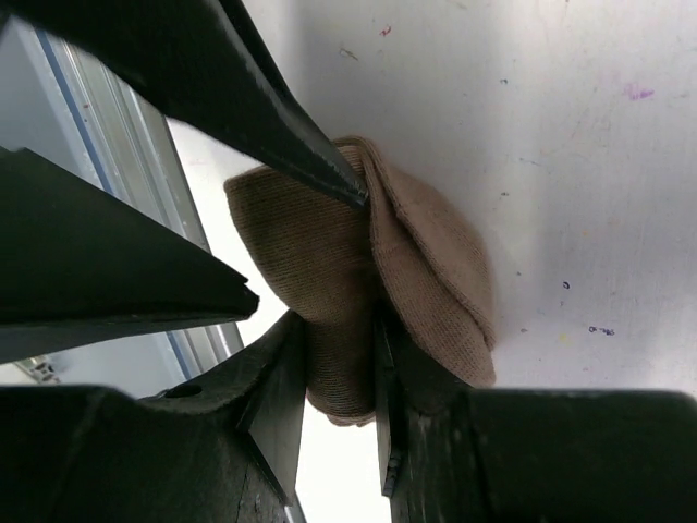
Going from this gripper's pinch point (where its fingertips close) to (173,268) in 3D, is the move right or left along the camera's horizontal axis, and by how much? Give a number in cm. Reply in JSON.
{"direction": "left", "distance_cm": 4.0}

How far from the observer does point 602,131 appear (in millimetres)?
98

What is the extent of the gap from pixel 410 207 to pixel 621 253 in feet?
0.182

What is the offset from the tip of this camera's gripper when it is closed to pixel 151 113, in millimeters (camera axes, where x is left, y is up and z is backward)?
(91, 86, -49)

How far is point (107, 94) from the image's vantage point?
21.2cm

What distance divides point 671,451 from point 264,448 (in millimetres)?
63

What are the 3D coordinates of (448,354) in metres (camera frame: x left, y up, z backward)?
(-0.024, -0.025, -0.114)

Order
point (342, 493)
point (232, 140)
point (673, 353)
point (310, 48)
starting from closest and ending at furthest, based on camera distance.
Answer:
point (232, 140)
point (673, 353)
point (310, 48)
point (342, 493)

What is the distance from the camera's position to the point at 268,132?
0.070m

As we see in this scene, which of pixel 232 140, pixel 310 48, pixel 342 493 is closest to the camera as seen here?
pixel 232 140

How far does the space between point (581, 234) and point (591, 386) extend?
0.050 m

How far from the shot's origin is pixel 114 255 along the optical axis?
3.70 inches

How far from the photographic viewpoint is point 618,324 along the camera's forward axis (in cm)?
11.6

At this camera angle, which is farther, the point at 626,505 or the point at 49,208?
the point at 49,208

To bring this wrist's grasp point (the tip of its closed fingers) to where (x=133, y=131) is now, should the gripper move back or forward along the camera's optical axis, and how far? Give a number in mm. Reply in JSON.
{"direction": "forward", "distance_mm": 64}

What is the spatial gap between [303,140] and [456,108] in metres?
0.056

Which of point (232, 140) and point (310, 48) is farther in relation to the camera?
point (310, 48)

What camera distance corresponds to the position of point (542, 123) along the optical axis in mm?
105

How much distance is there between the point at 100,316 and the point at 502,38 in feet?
0.353

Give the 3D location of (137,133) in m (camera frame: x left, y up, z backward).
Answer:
(0.109, 0.063, -0.212)

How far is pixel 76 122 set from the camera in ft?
0.785

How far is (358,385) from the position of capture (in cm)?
13.2

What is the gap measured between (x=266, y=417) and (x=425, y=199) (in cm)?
7.9

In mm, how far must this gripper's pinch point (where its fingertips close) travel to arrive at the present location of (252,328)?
101

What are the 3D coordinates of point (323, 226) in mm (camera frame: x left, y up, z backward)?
(9, 9, -120)

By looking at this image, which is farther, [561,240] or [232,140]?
[561,240]

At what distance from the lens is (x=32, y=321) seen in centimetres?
7.1
